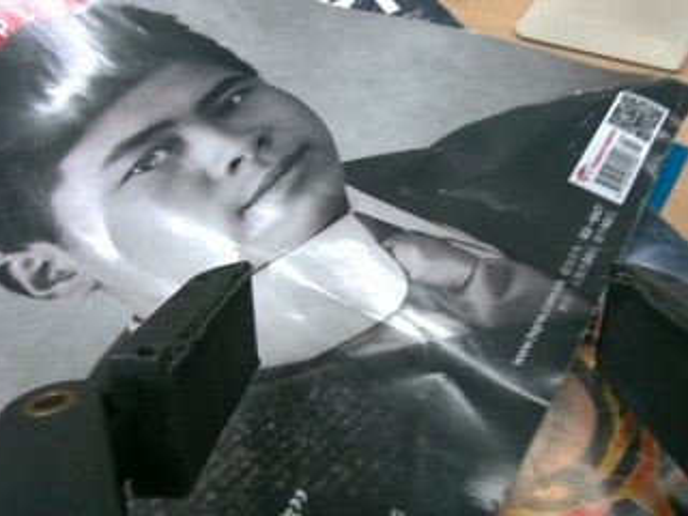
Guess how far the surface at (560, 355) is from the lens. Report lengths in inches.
3.5
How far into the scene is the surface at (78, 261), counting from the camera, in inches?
5.1
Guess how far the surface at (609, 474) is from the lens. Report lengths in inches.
3.3
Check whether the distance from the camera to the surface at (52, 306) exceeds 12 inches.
No.
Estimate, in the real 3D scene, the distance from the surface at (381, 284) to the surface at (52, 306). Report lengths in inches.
3.2
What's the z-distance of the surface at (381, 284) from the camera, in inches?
4.5
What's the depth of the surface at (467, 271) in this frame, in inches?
4.3
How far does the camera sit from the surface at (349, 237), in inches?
4.9
